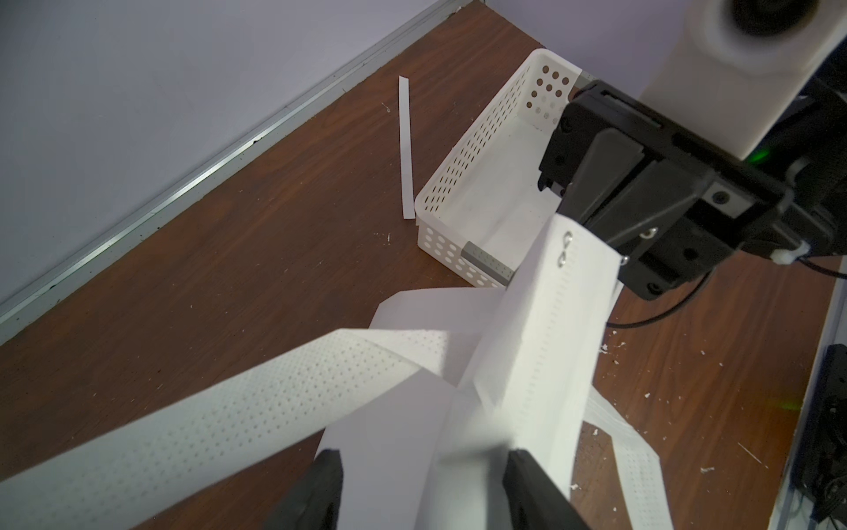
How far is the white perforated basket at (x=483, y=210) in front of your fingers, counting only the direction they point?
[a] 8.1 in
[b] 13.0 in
b
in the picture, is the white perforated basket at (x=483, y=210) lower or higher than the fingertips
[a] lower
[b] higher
b
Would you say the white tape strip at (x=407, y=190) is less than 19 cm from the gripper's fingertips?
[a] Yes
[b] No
b
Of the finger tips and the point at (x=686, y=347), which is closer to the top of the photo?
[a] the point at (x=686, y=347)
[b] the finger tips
a
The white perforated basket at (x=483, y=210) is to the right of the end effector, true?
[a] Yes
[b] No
a
